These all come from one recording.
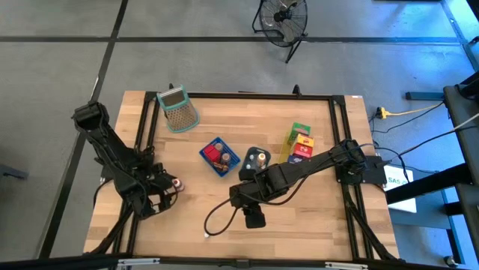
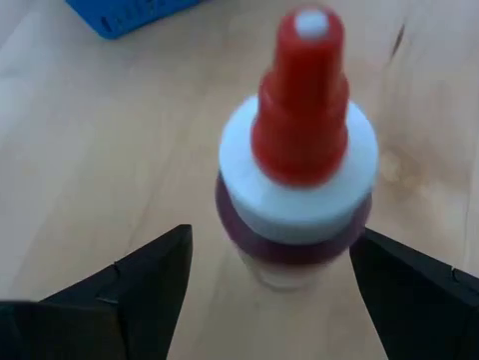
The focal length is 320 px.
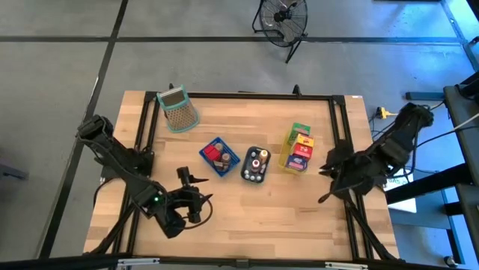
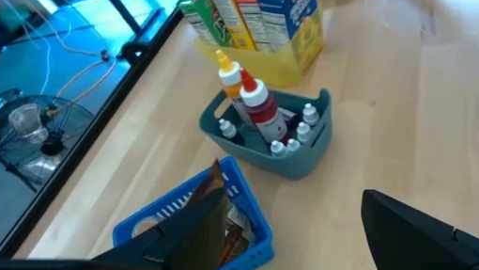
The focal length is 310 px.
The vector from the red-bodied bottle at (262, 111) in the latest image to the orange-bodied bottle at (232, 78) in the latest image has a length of 59 mm.
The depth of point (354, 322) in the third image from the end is 130 mm.
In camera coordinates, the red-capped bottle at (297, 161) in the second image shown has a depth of 52 mm.
